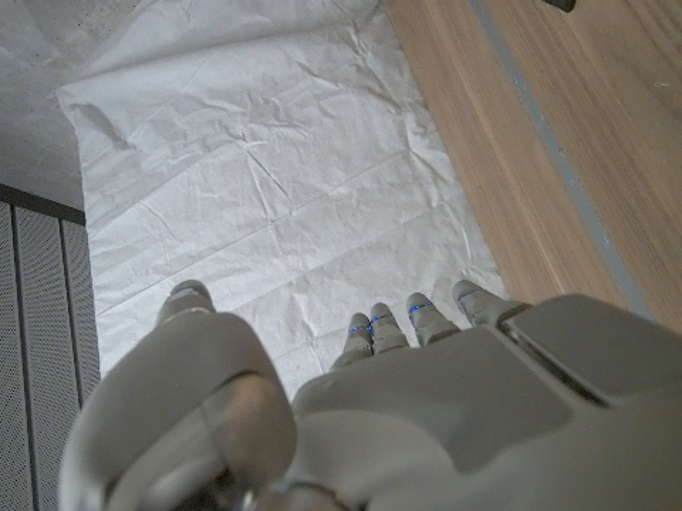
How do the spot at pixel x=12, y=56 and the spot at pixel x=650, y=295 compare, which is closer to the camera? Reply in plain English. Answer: Pretty sure it's the spot at pixel x=650, y=295.
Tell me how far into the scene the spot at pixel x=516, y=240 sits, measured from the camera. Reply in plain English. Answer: Roughly 42.7 centimeters.
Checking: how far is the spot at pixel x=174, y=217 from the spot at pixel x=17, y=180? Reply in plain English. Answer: They're about 112.3 centimeters apart.
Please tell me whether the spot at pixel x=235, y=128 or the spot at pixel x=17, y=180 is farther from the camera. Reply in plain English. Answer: the spot at pixel x=17, y=180
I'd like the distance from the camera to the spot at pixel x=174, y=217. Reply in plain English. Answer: About 67.5 centimeters from the camera.
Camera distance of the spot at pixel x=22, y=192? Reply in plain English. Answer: Around 124.8 centimeters.
